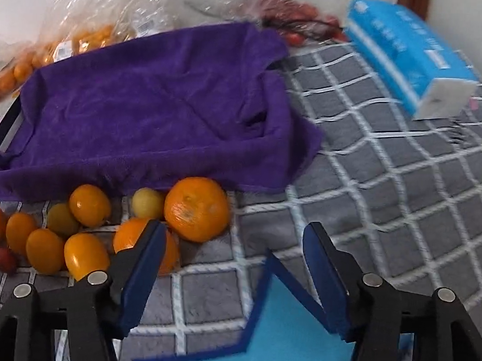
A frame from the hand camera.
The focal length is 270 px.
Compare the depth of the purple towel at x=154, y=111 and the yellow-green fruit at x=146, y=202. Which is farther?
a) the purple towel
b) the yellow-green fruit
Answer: a
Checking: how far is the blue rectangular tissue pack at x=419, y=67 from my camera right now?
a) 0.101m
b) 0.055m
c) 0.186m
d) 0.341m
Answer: c
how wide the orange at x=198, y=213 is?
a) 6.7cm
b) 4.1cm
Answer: b
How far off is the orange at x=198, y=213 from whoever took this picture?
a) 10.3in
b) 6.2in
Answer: b
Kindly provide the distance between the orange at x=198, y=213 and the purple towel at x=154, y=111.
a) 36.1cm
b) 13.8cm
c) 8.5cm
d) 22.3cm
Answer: b
